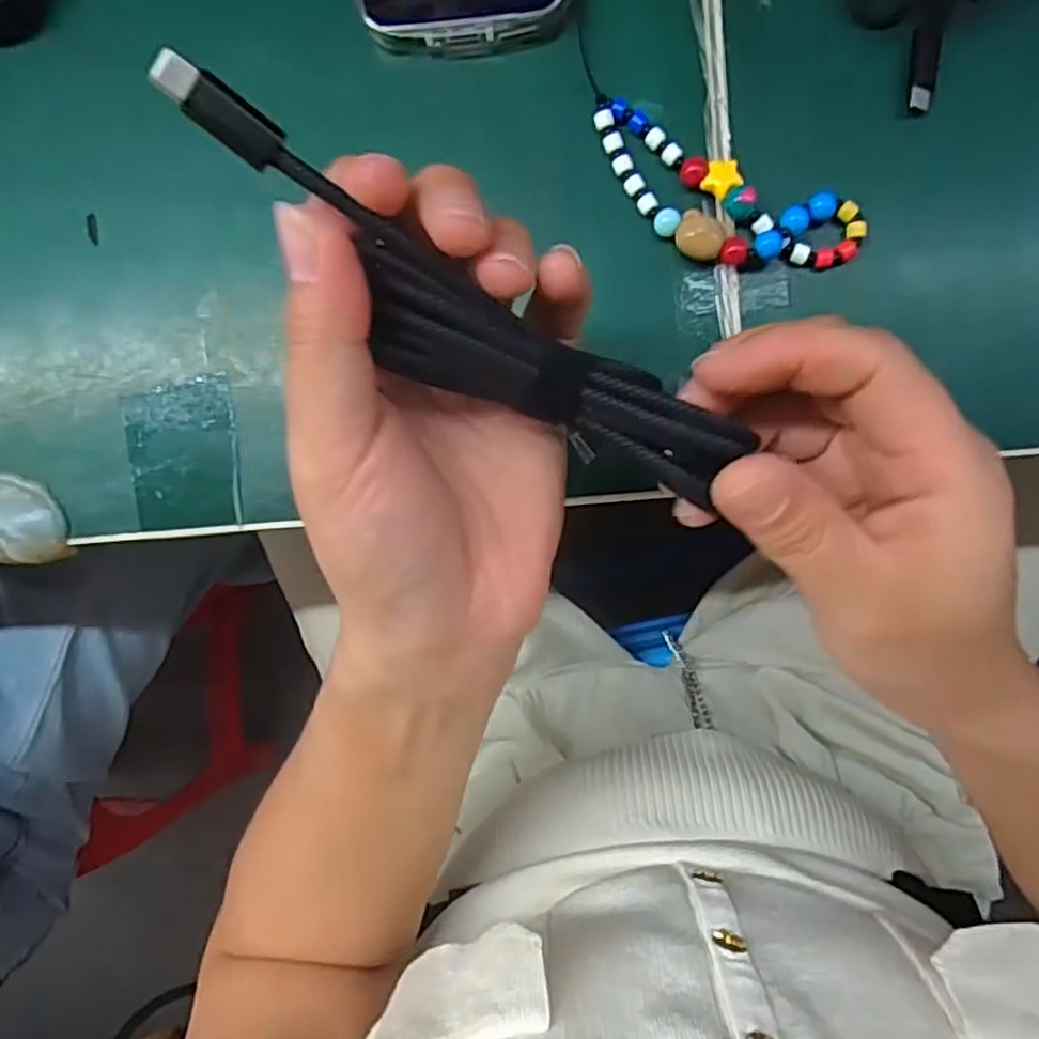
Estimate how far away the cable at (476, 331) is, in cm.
16.8
